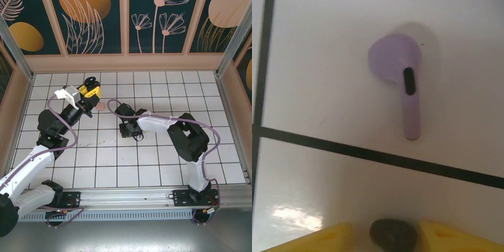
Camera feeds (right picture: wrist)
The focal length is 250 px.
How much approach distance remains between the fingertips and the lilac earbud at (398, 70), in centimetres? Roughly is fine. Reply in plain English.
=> In the gripper's forward direction, the gap from the tips to the lilac earbud at (398, 70) measures 1cm.
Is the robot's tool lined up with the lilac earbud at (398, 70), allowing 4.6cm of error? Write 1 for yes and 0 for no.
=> 0
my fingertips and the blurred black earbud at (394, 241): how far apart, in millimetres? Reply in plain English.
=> The blurred black earbud at (394, 241) lies roughly 5mm from the fingertips.
